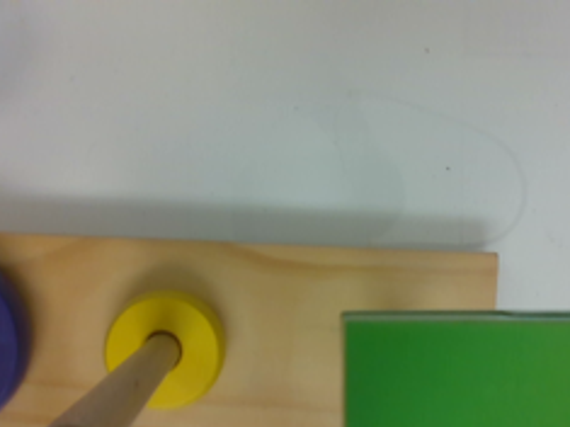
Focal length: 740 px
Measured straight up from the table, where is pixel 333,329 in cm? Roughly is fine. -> Its height is 2 cm.
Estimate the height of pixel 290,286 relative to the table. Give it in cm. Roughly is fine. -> Its height is 2 cm.
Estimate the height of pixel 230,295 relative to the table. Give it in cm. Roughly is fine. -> Its height is 2 cm.
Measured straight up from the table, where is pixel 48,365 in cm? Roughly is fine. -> Its height is 2 cm.
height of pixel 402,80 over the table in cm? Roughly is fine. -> It's 0 cm up.
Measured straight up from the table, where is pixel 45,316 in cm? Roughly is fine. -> Its height is 2 cm.
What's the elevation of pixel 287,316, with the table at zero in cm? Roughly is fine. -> Its height is 2 cm.
